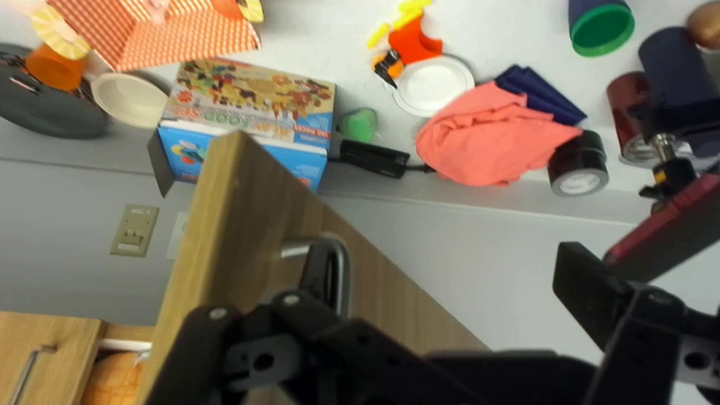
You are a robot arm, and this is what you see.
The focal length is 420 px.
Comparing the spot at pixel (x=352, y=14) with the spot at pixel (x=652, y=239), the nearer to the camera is the spot at pixel (x=652, y=239).
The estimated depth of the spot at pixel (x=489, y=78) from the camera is 78.4 cm.
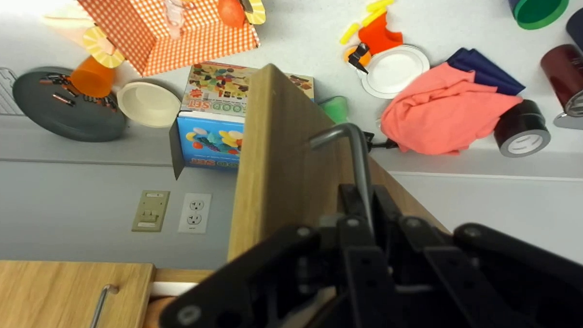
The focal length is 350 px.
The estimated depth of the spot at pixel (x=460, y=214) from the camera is 92.0 cm.
